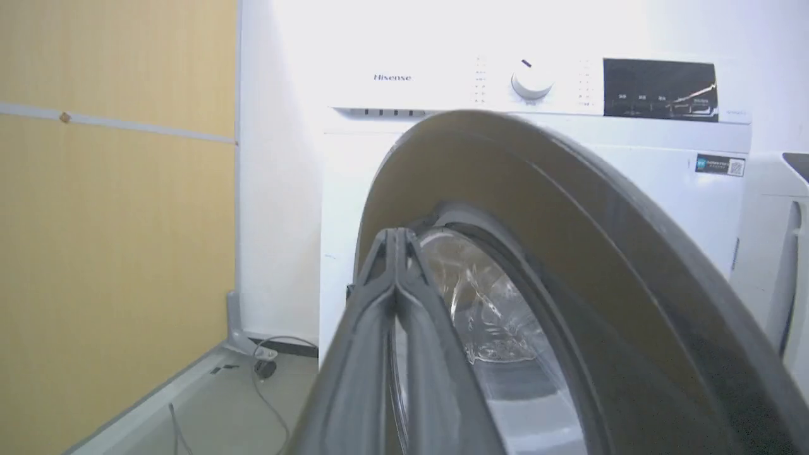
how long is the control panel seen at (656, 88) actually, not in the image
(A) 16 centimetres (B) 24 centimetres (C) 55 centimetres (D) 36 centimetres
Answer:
A
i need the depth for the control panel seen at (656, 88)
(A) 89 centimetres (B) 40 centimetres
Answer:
B
